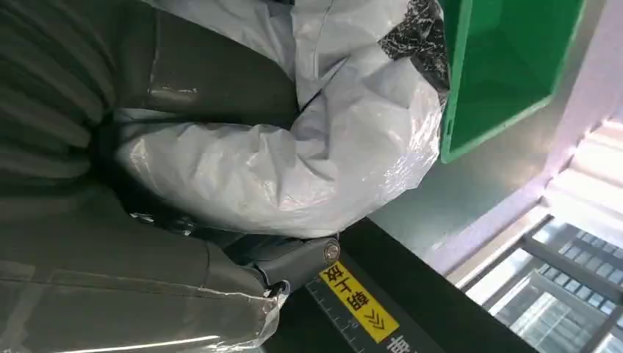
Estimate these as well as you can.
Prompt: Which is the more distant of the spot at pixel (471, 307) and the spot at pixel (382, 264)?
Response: the spot at pixel (382, 264)

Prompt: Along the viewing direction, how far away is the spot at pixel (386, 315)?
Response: ~9.5 inches

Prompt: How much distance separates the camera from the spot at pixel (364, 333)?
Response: ~9.2 inches

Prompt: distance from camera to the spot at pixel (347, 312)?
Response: ~9.8 inches

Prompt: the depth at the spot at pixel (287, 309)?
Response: ~10.2 inches

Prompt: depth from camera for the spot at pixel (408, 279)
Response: ~10.4 inches

